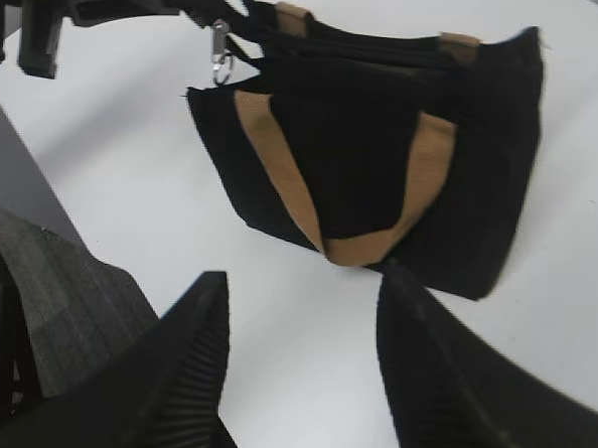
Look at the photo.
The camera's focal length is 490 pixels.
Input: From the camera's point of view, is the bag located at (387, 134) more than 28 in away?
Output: no
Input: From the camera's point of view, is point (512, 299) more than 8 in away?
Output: yes
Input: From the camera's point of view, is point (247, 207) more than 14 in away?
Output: yes
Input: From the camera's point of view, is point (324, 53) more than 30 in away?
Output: no
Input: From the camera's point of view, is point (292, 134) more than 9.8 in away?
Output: yes
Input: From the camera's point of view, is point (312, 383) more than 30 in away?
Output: no
